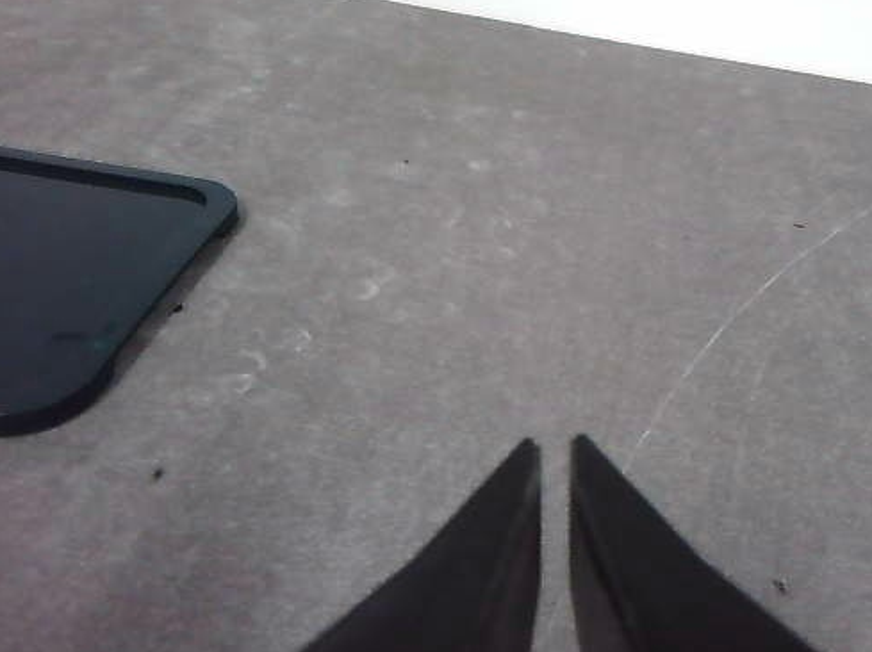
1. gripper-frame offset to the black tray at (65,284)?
18.8 cm to the left, 4.5 cm down and 18.6 cm forward
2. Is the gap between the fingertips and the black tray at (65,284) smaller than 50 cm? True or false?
true
